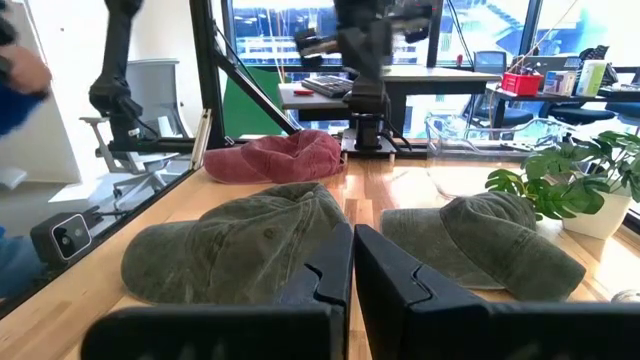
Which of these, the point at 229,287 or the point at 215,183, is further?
the point at 215,183

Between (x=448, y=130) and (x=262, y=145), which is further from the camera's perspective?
(x=448, y=130)

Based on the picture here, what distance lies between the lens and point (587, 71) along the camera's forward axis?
7.261ft

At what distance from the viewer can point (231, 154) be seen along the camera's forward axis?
0.61 metres

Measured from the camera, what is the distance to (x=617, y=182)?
0.40m

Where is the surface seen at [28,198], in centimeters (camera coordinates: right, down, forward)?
(-223.0, 12.7, 241.5)

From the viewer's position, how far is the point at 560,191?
419mm

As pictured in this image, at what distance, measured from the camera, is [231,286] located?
0.990 feet

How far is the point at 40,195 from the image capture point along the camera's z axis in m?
2.45

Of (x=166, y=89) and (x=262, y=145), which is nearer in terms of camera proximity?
(x=262, y=145)

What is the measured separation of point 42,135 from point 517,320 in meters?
3.32

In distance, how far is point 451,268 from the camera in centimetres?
35.6

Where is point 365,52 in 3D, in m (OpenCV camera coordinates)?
(0.055, -0.170, 0.425)

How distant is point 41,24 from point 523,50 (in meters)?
3.90

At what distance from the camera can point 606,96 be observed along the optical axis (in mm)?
2267

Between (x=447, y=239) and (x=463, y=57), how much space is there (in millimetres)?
3197

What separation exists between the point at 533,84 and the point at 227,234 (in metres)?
2.51

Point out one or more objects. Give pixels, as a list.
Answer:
- blue sleeve [10, 111]
